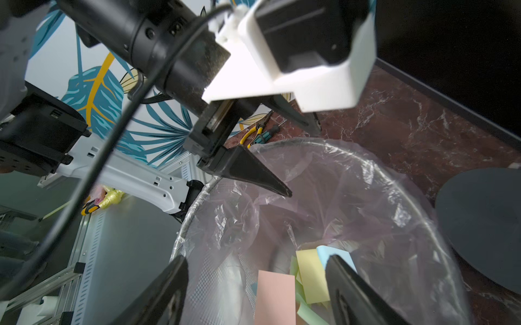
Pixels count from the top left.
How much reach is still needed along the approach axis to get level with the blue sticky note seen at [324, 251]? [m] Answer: Approximately 0.138 m
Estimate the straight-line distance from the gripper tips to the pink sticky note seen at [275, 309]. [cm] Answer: Approximately 18.9 cm
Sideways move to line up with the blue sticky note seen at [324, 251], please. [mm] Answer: Right: 108 mm
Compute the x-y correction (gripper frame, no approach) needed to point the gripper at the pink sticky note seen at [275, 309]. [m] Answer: Right: 0.024 m, down: 0.175 m
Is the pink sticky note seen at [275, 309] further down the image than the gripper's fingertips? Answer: Yes
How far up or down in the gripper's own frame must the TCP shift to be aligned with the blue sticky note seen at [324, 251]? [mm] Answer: Down: 165 mm
